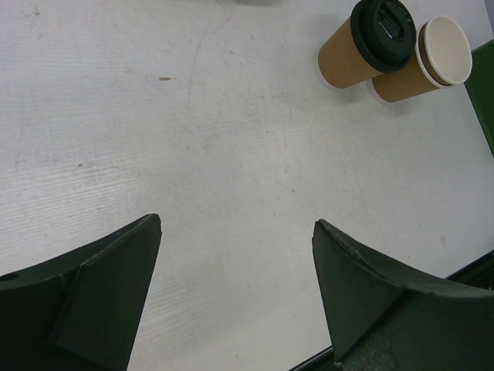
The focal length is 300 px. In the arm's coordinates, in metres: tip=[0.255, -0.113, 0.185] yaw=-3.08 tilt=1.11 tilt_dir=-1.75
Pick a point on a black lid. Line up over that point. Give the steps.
Black lid: at (383, 26)
Spot straight below the gripper: (168, 232)
Error right in the image ≈ 0.194 m
Error up in the image ≈ 0.220 m
Image right, in the arm's axes = (cos(yaw), sin(yaw)) = (cos(-3.08), sin(-3.08)) = (-0.998, -0.062)
Image up, in the arm's axes = (-sin(yaw), cos(yaw)) = (0.062, -0.998)
Move = error right * image right + error up * image up = 0.194 * (-0.998, -0.062) + 0.220 * (0.062, -0.998) = (-0.180, -0.232) m
Goal = tip + move = (0.255, -0.113) + (-0.180, -0.232) = (0.075, -0.345) m
Length of the move = sqrt((-0.180)^2 + (-0.232)^2) = 0.294 m
Lined up already (within 0.02 m)? 0.294 >= 0.02, so no
